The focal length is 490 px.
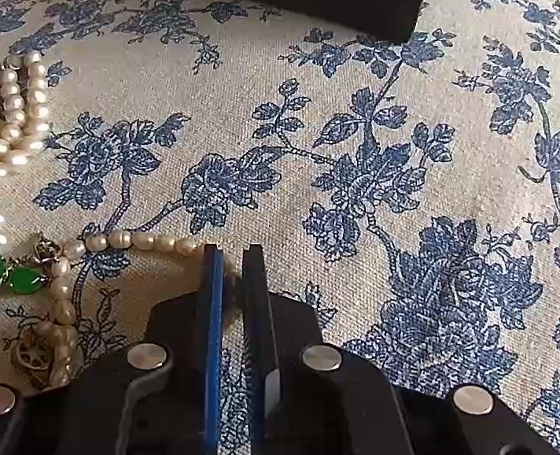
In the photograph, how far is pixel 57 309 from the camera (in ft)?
0.390

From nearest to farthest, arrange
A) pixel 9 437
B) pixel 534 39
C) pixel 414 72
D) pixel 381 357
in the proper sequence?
1. pixel 9 437
2. pixel 381 357
3. pixel 414 72
4. pixel 534 39

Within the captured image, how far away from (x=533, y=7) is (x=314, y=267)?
200mm

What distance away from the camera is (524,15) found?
0.702ft

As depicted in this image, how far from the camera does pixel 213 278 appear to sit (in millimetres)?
107

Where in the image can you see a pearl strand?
(141, 239)

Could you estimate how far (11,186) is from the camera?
138 millimetres

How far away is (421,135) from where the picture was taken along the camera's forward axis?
164 mm

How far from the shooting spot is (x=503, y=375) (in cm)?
12.3

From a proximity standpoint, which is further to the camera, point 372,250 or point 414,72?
point 414,72

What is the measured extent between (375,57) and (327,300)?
0.104 meters

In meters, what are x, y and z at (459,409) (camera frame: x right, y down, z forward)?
(0.030, 0.031, 0.073)

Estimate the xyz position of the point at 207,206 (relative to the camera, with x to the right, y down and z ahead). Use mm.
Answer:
(-21, -6, 143)

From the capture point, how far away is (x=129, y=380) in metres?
0.076

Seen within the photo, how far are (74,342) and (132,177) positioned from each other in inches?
2.18

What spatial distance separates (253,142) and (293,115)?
18 millimetres

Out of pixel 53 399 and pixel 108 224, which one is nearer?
pixel 53 399

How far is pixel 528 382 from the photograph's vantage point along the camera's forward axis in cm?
12.2
